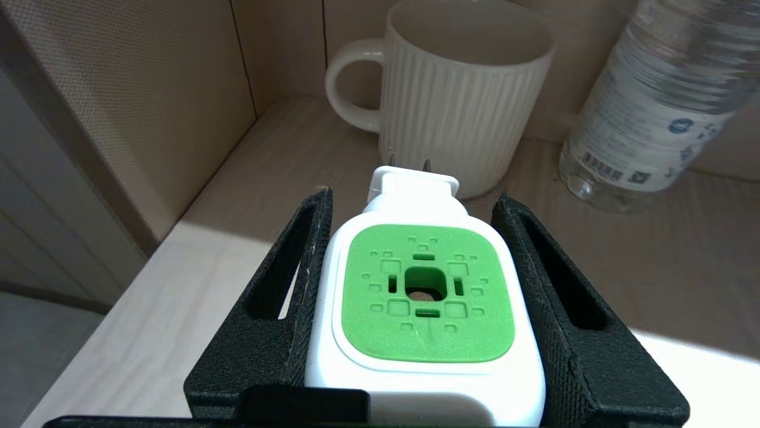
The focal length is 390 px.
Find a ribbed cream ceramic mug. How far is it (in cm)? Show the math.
Pixel: (463, 113)
Endpoints: (355, 41), (528, 119)
Span in pixels = √((528 − 355)² + (119 − 41)²) = 190 px
Real span ≈ 11.0 cm
Distance from the camera = focal length × real span ÷ span in pixels = 390 × 11.0 ÷ 190 = 22.6 cm
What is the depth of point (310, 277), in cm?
9.2
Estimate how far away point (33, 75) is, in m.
0.139
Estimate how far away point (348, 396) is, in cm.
6.2
